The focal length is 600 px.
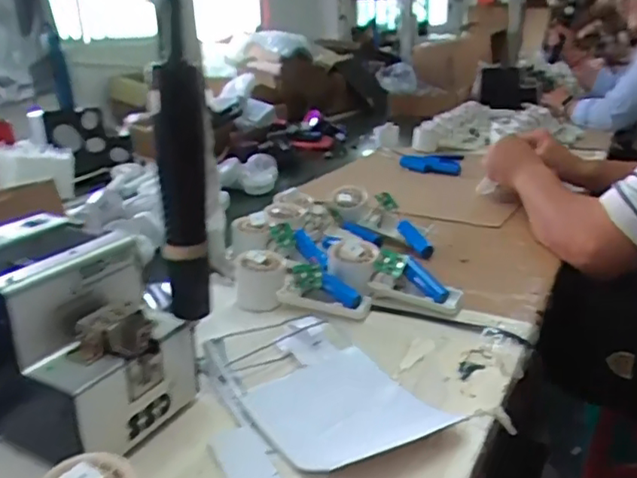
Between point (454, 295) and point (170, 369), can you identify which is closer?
point (170, 369)

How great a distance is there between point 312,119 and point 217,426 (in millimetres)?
1282

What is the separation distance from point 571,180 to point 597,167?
0.157ft

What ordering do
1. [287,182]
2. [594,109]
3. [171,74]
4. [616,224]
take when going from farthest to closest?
[594,109] → [287,182] → [616,224] → [171,74]

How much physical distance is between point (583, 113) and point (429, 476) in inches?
53.95

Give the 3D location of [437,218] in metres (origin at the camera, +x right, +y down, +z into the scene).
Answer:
(0.188, -0.033, 0.956)

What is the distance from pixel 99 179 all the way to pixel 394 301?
0.845 metres

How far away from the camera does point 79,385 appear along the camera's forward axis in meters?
0.420

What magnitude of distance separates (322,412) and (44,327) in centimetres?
22.7

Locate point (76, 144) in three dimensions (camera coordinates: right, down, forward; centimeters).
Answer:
(-51.8, -20.2, 128.9)

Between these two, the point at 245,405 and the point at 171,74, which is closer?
the point at 171,74

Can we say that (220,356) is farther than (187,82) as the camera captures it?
Yes

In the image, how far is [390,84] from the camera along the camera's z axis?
232.2 cm

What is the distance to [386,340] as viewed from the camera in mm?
616

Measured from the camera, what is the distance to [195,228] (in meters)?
0.469

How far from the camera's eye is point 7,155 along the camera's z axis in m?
1.148

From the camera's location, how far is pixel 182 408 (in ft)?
1.692

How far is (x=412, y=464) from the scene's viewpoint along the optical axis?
45.3cm

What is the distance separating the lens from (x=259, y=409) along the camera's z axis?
1.661 feet

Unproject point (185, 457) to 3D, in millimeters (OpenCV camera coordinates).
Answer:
(-103, 168, 465)

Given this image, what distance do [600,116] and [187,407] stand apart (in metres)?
1.357

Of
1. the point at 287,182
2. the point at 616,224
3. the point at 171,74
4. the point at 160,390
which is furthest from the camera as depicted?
the point at 287,182

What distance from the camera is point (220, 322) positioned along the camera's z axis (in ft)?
2.297
